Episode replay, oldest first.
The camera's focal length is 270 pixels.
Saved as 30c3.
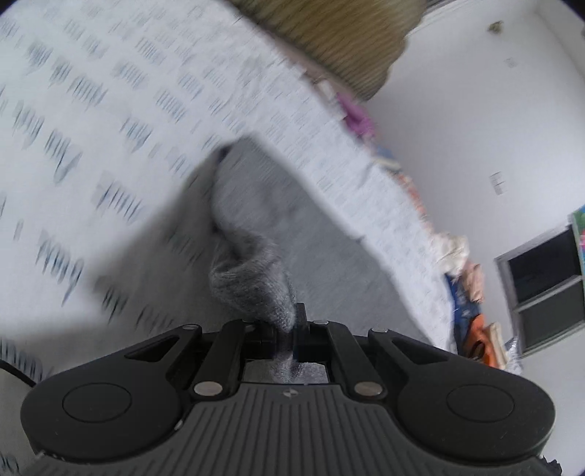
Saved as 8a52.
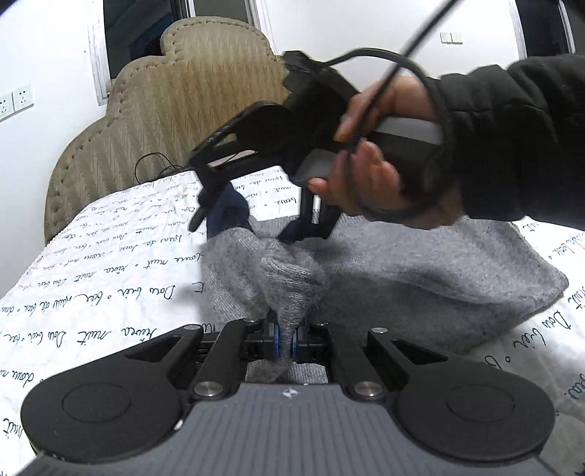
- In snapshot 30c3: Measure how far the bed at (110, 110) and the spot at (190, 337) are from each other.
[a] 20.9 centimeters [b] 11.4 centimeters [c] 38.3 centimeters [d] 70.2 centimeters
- [a]
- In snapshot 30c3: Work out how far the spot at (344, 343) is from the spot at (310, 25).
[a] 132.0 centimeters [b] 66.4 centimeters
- [a]
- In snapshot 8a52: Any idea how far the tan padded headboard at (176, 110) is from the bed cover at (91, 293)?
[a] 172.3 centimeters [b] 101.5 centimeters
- [b]
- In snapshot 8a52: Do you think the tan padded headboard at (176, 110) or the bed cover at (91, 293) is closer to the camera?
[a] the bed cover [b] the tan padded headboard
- [a]
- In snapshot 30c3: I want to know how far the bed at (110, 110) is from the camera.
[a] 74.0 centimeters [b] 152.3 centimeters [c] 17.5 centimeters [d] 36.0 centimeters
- [c]
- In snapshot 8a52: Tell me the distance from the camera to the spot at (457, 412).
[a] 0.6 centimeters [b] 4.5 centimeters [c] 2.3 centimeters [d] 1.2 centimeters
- [b]
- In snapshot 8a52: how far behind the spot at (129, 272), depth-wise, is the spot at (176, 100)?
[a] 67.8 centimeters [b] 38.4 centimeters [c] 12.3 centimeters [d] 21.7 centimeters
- [a]
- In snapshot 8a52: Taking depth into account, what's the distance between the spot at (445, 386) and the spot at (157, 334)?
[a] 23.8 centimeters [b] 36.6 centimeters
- [a]
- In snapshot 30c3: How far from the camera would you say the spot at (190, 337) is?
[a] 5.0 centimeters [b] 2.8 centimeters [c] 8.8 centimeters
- [c]
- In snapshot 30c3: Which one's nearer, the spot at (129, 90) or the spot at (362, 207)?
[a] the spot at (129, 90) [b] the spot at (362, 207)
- [a]
